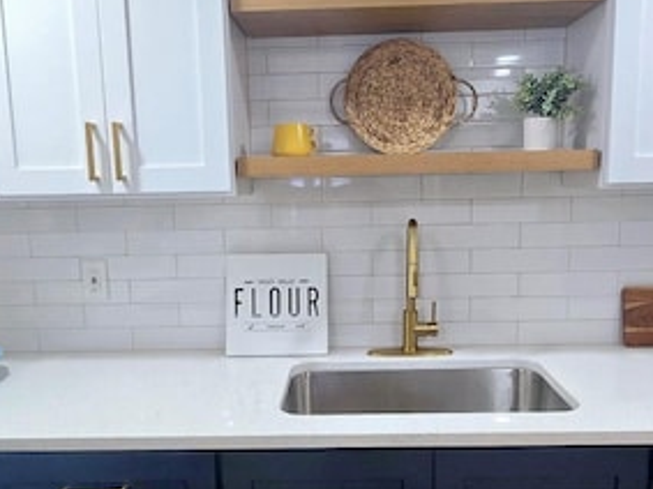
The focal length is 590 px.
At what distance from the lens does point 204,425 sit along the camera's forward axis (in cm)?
134

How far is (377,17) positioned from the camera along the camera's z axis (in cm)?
167

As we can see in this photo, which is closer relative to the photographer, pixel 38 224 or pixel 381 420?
pixel 381 420

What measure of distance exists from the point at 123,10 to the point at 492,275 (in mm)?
1318

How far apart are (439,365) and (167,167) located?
39.2 inches

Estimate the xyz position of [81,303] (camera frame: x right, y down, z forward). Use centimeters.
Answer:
(-80, 20, 195)

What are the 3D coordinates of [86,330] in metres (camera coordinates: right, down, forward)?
(-0.79, 0.29, 1.96)

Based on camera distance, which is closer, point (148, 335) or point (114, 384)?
point (114, 384)

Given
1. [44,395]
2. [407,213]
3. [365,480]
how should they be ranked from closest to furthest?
[365,480], [44,395], [407,213]

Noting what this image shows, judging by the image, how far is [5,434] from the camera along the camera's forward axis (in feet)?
4.29

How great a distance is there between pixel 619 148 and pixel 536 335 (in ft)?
2.16

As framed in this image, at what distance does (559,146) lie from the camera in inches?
67.3

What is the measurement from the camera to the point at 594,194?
6.04 ft

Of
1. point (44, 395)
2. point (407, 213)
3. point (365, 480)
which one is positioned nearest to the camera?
point (365, 480)

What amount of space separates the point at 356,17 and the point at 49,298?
1.31 m

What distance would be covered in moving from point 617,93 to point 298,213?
978 mm

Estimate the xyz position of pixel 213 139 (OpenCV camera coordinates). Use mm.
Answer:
(-299, -277, 1584)

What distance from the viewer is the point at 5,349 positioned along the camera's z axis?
1955 millimetres

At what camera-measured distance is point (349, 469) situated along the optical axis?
129 cm

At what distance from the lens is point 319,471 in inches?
50.8

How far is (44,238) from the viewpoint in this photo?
1.93 meters

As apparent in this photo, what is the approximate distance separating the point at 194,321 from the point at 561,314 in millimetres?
1199

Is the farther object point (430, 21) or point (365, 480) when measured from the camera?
point (430, 21)
